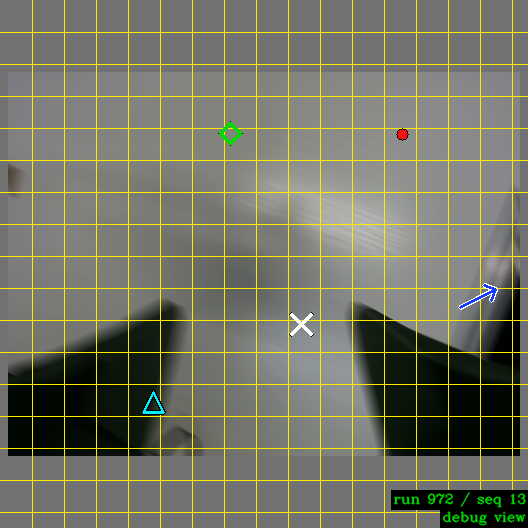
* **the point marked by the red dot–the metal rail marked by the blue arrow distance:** 185mm
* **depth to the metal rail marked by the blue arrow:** 320mm
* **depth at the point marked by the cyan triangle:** 117mm
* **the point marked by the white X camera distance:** 337mm
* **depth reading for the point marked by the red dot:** 300mm
